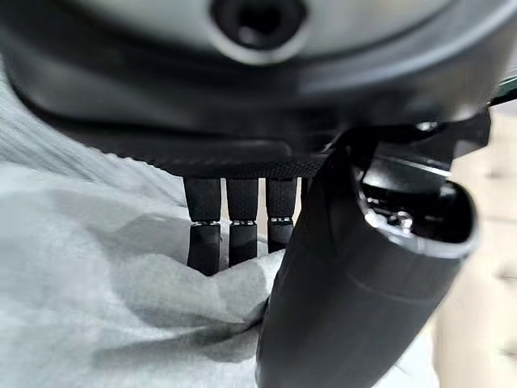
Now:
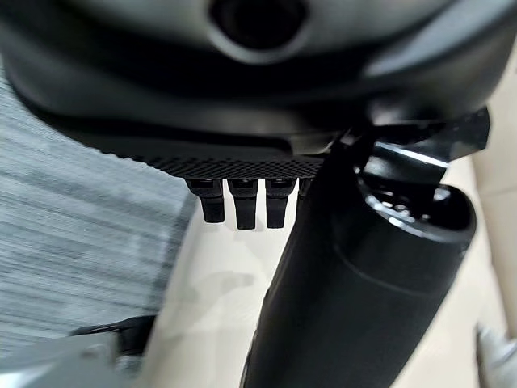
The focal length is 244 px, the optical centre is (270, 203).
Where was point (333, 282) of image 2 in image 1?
on the gripper
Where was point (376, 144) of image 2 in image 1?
moved
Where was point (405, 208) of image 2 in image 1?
on the gripper
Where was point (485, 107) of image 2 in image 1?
on the gripper
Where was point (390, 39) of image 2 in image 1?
on the gripper
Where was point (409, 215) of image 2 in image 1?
on the gripper
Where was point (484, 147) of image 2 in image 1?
on the gripper
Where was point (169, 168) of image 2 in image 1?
on the gripper
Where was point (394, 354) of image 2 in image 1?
on the gripper
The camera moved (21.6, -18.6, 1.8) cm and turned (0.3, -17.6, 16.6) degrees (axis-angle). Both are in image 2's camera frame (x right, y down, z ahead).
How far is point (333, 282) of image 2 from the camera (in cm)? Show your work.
Match in image 1: it moves with the camera, so can't triangulate
Depth ≈ 6.9 cm
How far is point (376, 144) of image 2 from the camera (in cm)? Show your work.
Match in image 1: it moved, so can't triangulate
Depth ≈ 6.2 cm
